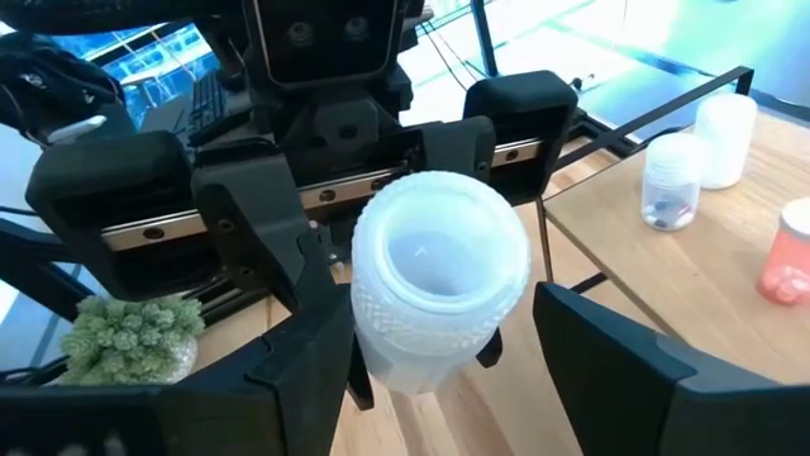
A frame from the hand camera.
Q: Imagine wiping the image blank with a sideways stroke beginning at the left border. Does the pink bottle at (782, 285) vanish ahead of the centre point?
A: No
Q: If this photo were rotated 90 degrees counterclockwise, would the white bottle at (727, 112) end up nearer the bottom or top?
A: Top
